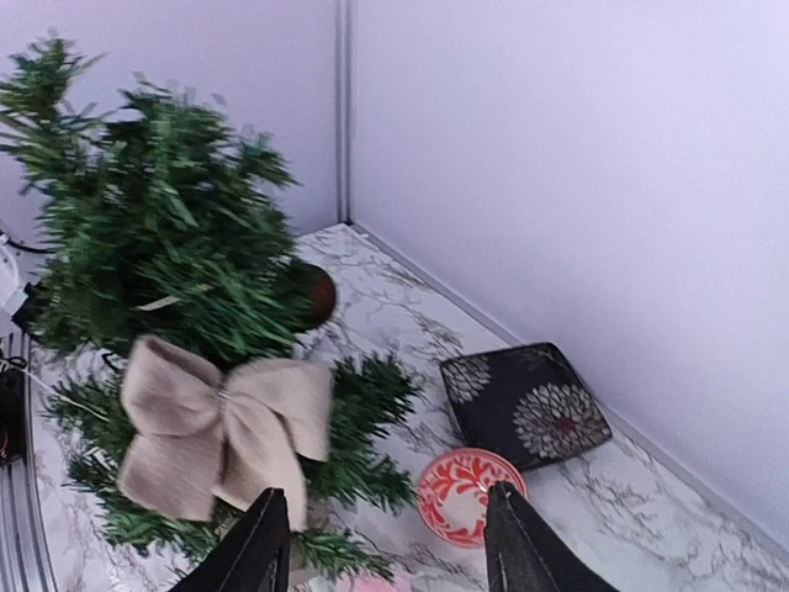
**Question:** If we only count the gripper's forward direction, how far is the burlap bow from the fingertips?
[a] 1.7 in [b] 5.0 in [c] 2.5 in [d] 3.5 in
**Answer:** c

**Question:** If we only count the gripper's forward direction, how far is the red-and-white bowl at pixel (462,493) from the fingertips?
[a] 4.9 in [b] 16.1 in [c] 2.7 in [d] 8.9 in
**Answer:** d

**Question:** Need the left-right offset of the red-and-white bowl wrt the fingertips.
[a] 3.4 in right [b] 3.4 in left
**Answer:** a

**Question:** teleop check: sideways distance from claw to the burlap bow?
[a] 2.8 in left [b] 2.8 in right
**Answer:** a

